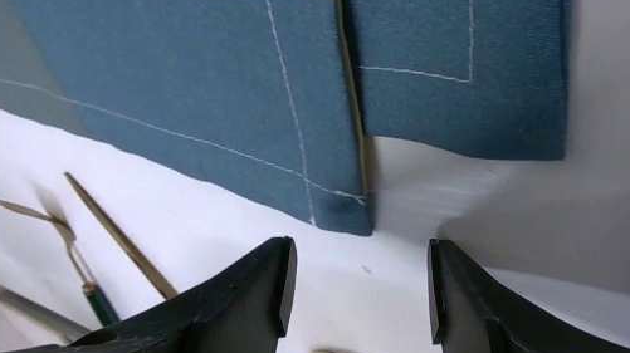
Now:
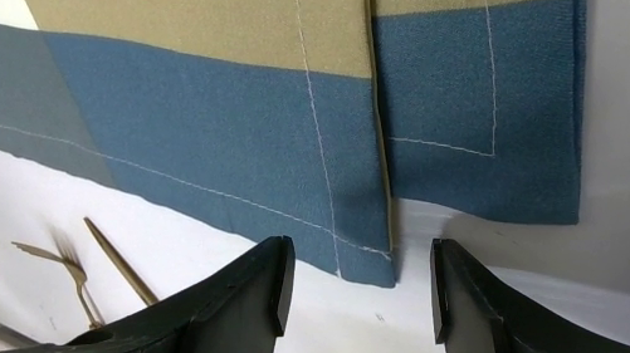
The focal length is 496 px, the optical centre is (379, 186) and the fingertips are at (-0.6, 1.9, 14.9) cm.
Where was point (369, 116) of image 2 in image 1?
[333, 40]
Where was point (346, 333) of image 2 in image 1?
[331, 286]
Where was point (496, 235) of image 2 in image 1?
[476, 169]
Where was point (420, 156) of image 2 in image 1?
[393, 86]
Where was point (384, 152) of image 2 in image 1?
[353, 83]
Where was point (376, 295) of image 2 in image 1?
[355, 243]
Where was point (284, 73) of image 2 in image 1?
out of view
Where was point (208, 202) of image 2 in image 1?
[178, 148]
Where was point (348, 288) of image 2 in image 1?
[325, 236]
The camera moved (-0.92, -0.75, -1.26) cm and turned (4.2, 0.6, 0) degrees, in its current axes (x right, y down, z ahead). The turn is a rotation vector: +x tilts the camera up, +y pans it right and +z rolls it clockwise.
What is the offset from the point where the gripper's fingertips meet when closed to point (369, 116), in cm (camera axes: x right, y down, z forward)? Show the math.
In image 1: (333, 40)
Lens distortion: small
With the camera's turn undone = (333, 40) rotated by (-4.2, -0.6, 0) degrees = (329, 79)
Shift in x = 329 - 369 = -40 px
Pixels from centre = 329 - 379 = -50 px
Depth = (focal length * move right - pixels from centre * move ahead) / shift = (496 * (-0.92) - (-50) * (-1.26)) / (-40) = (-456.32 - 63) / (-40) = -519.32 / (-40) = 13.0 cm
Right of the camera = (x - centre x) * depth / focal length = (369 - 379) * 13.0 / 496 = -0.3 cm
Down from the camera = (y - centre y) * depth / focal length = (116 - 186) * 13.0 / 496 = -1.8 cm
From the fingertips = (right, down, depth) - fingertips = (-0.3, -1.8, 13.0) - (-0.6, 1.9, 14.9) = (0.3, -3.7, -1.9) cm
Is that point where the fingertips would close? no
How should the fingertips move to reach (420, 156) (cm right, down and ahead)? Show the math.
In image 1: (393, 86)
Lens distortion: small
With the camera's turn undone = (393, 86) rotated by (-4.2, -0.6, 0) degrees = (388, 123)
Shift in y = 123 - 156 = -33 px
Pixels from centre = 123 - 186 = -63 px
Depth = (focal length * move down - pixels from centre * move ahead) / shift = (496 * (-0.75) - (-63) * (-1.26)) / (-33) = (-372 - 79.38) / (-33) = -451.38 / (-33) = 13.7 cm
Right of the camera = (x - centre x) * depth / focal length = (420 - 379) * 13.7 / 496 = 1.1 cm
Down from the camera = (y - centre y) * depth / focal length = (156 - 186) * 13.7 / 496 = -0.8 cm
From the fingertips = (right, down, depth) - fingertips = (1.1, -0.8, 13.7) - (-0.6, 1.9, 14.9) = (1.7, -2.7, -1.2) cm
Is that point where the fingertips would close? no
